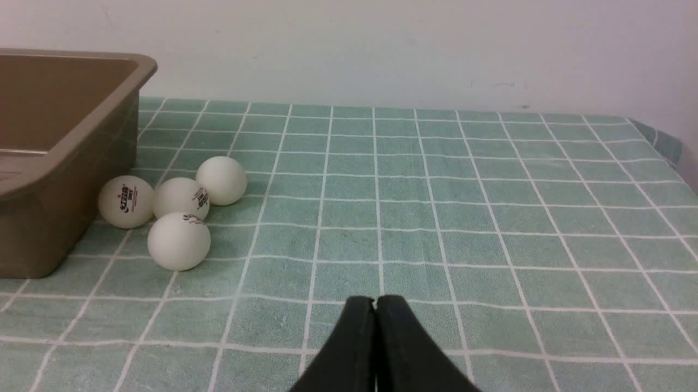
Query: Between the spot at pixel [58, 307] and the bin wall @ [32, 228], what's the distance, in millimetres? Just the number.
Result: 54
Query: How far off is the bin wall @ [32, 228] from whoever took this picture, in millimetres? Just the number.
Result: 311
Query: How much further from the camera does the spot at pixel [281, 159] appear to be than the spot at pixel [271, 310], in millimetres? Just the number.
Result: 159
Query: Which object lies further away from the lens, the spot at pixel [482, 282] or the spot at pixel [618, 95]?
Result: spot at pixel [618, 95]
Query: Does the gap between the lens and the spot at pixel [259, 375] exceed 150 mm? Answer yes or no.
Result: yes
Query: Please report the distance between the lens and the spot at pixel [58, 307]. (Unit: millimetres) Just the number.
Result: 322
